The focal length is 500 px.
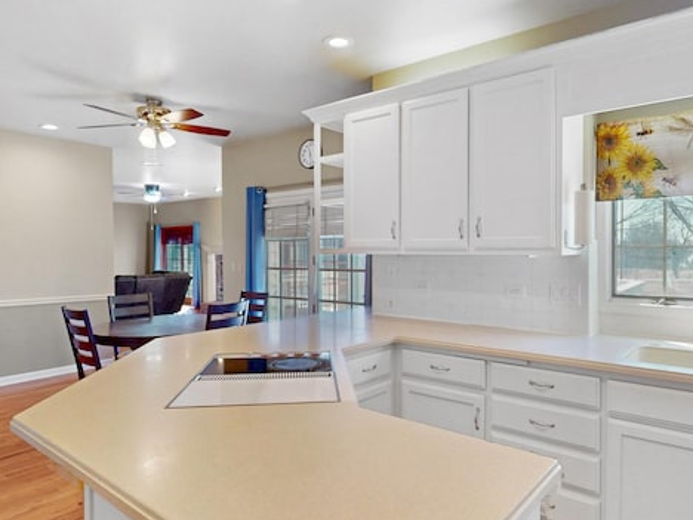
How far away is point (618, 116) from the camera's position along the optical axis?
2.57 metres

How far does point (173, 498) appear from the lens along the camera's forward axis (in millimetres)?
917

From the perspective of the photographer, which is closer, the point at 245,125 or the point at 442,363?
the point at 442,363

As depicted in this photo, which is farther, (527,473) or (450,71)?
(450,71)

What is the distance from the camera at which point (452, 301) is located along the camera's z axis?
312 centimetres

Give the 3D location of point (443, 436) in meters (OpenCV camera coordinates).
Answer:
(0.24, 0.43, 1.21)

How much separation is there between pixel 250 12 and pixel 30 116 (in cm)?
305

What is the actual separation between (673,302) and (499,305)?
0.88 m

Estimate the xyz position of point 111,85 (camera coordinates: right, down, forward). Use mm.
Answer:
(-1697, -1268, 3678)

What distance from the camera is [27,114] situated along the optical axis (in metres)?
4.50

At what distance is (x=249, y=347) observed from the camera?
7.52ft

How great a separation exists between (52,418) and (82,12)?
2.16 metres

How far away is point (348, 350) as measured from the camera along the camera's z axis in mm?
2334

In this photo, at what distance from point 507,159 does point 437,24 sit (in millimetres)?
847

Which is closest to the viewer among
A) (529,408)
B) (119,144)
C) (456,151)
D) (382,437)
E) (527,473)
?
(527,473)

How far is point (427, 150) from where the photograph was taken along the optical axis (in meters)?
2.82

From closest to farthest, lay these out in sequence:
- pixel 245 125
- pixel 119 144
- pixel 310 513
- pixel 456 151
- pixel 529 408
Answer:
pixel 310 513
pixel 529 408
pixel 456 151
pixel 245 125
pixel 119 144

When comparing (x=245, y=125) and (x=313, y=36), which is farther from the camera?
(x=245, y=125)

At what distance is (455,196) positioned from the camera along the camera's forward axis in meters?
2.71

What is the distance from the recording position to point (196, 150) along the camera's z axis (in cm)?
596

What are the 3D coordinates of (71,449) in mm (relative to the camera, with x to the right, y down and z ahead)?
(-627, 434, 1166)

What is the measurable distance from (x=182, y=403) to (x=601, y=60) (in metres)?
2.26

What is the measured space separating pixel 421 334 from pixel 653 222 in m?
1.37
